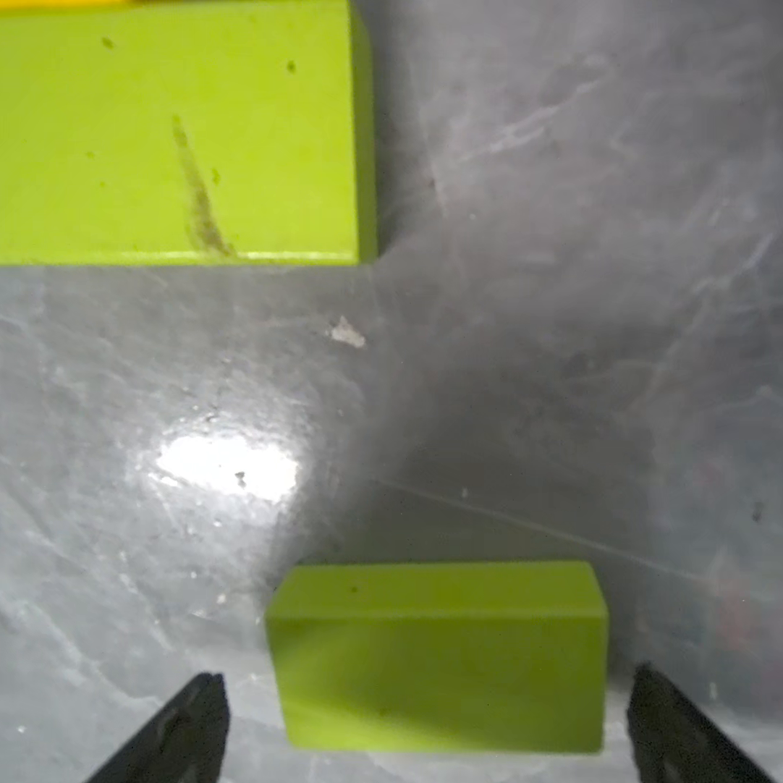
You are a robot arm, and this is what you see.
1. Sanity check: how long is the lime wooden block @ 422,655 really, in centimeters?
5.8 cm
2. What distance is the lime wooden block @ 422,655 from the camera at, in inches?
3.3 in
